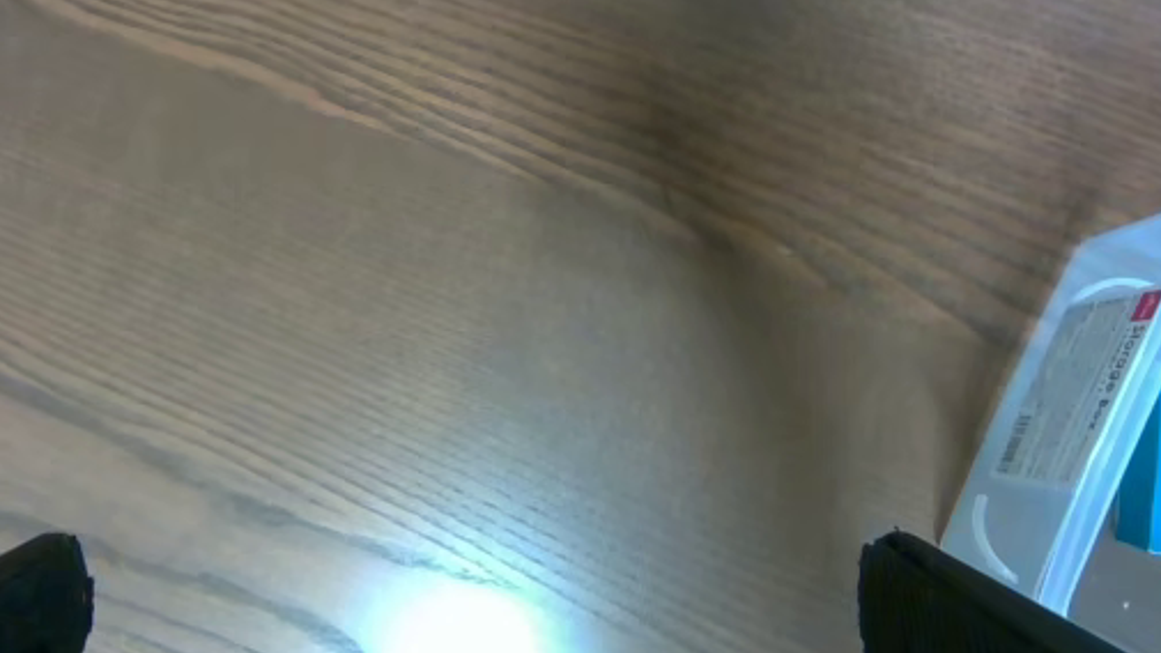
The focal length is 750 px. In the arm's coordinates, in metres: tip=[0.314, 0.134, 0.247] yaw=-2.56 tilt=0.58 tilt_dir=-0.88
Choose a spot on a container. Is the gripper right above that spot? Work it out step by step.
Container: at (1132, 318)
Where the gripper would land: (533, 443)
Gap right in the image ≈ 0.220 m
Gap up in the image ≈ 0.051 m
Image right, in the arm's axes = (cos(yaw), sin(yaw)) = (cos(-2.56), sin(-2.56)) = (-0.836, -0.549)
Image up, in the arm's axes = (-sin(yaw), cos(yaw)) = (0.549, -0.836)
Move = gap right * image right + gap up * image up = 0.220 * (-0.836, -0.549) + 0.051 * (0.549, -0.836) = (-0.156, -0.163) m
Goal = tip + move = (0.314, 0.134) + (-0.156, -0.163) = (0.158, -0.029) m
Length of the move = sqrt((-0.156)^2 + (-0.163)^2) = 0.226 m
Lined up (within 0.02 m)? 0.226 >= 0.02, so no
